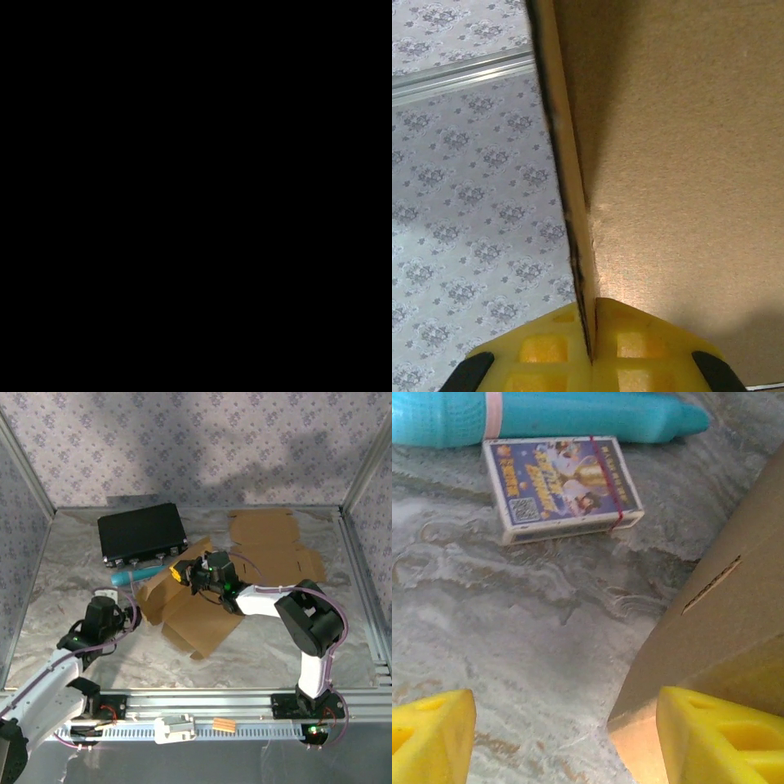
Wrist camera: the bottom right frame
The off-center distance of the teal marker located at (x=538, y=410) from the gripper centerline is 1.5 centimetres to the left.
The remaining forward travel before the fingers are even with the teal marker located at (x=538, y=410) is 15.0 centimetres.
